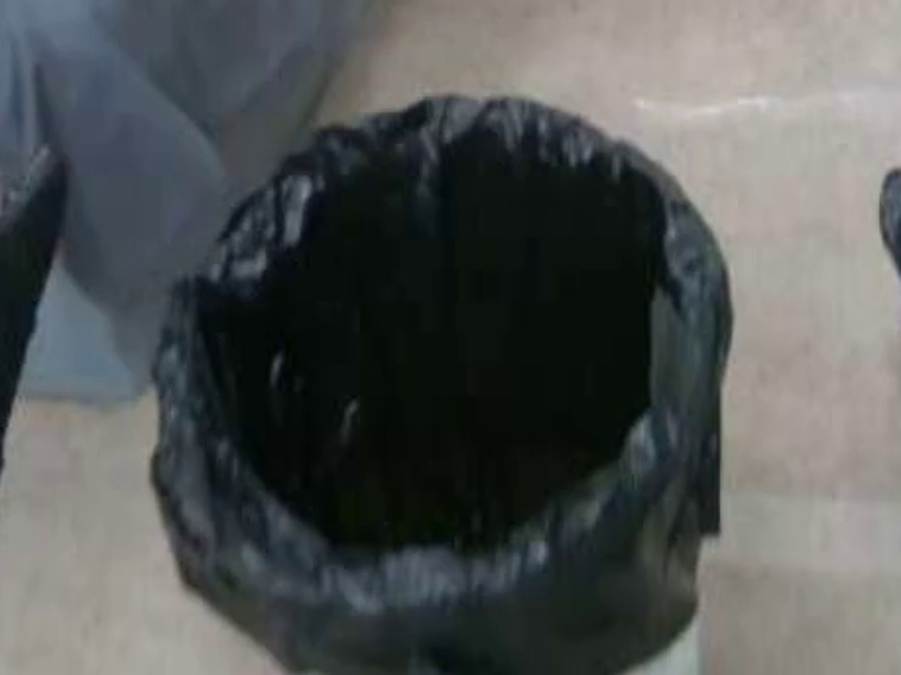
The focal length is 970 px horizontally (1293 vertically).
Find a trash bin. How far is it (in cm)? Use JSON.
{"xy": [435, 469], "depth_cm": 57.9}
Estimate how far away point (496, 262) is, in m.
0.529
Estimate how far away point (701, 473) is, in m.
0.362
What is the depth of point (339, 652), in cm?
34.5
